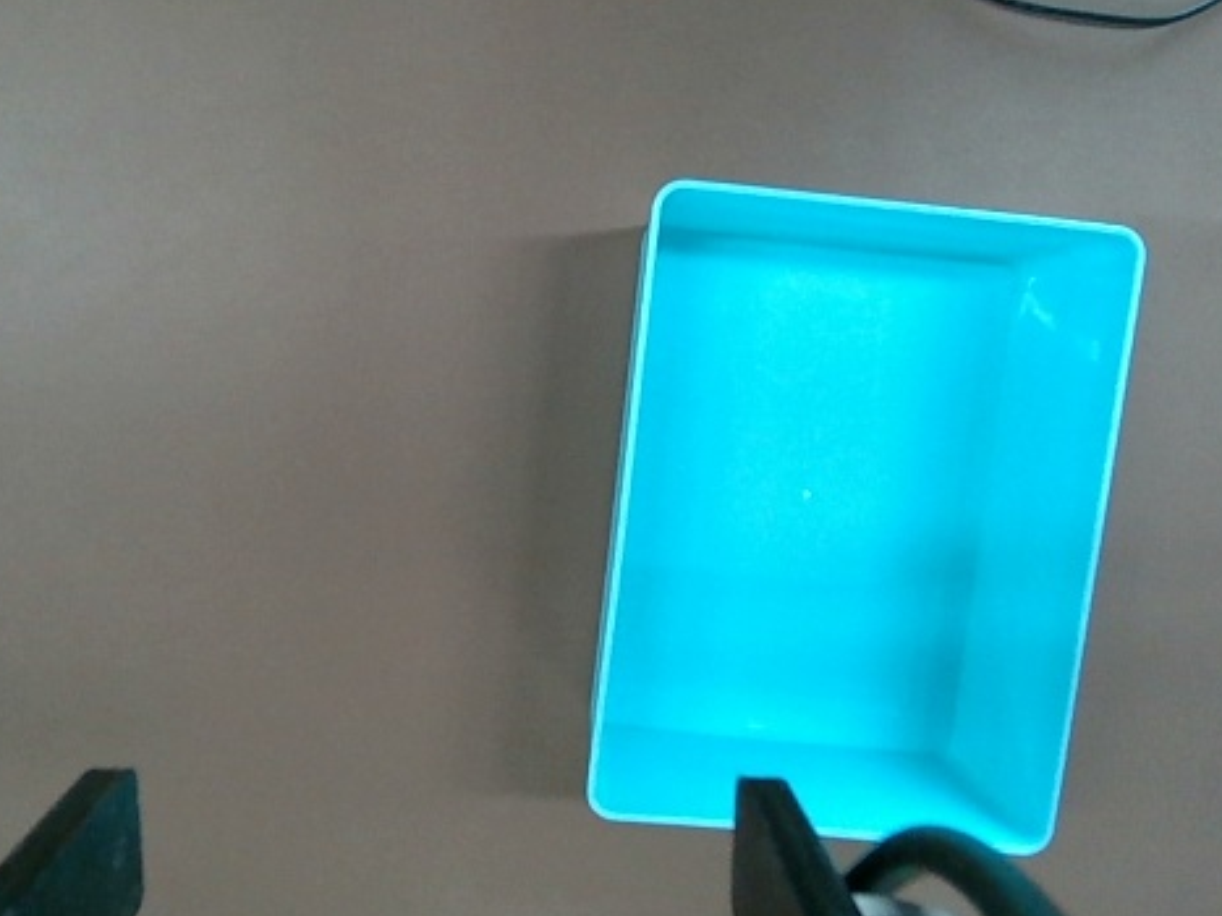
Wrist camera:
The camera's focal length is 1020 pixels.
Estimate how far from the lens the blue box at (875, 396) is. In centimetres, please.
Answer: 58.9 cm
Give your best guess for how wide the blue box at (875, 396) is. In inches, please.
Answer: 9.8 in
